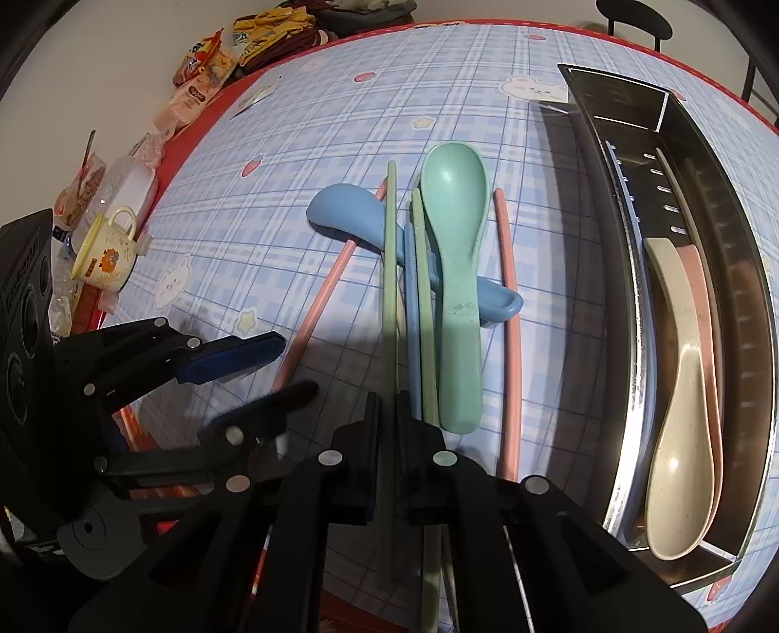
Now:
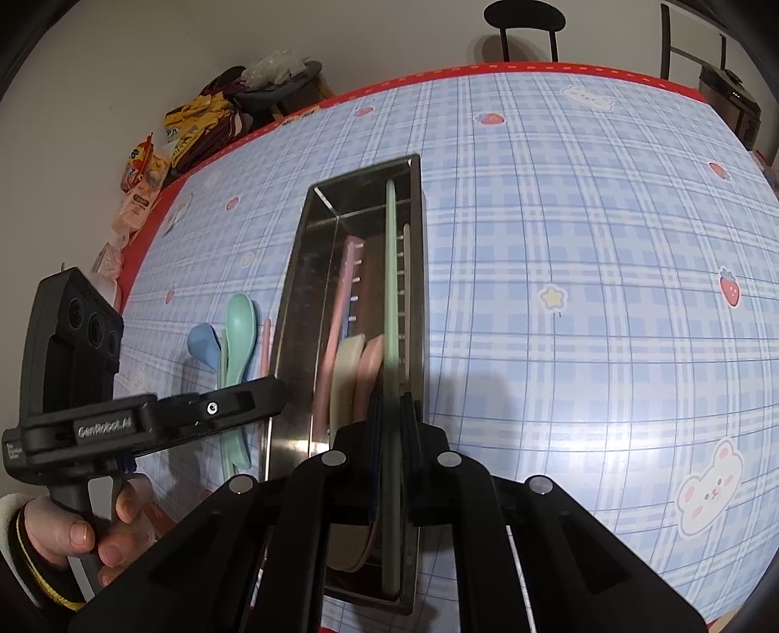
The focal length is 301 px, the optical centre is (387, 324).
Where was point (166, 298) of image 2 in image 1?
[243, 170]
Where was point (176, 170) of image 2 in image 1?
[244, 70]
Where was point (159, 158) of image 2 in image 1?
[226, 55]
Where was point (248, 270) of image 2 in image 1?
[429, 132]
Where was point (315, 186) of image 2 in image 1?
[568, 67]
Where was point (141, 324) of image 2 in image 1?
[192, 207]
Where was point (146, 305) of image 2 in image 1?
[202, 185]
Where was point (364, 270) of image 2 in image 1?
[630, 174]
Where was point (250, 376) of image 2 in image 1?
[470, 265]
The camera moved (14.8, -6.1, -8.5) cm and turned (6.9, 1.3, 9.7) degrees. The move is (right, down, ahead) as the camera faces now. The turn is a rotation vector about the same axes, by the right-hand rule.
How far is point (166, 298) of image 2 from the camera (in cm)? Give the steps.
In image 1: (243, 170)
Lens distortion: too large to triangulate
Depth ≈ 35.1 cm
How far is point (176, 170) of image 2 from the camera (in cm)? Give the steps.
In image 1: (244, 70)
Lens distortion: too large to triangulate
Depth ≈ 64.5 cm
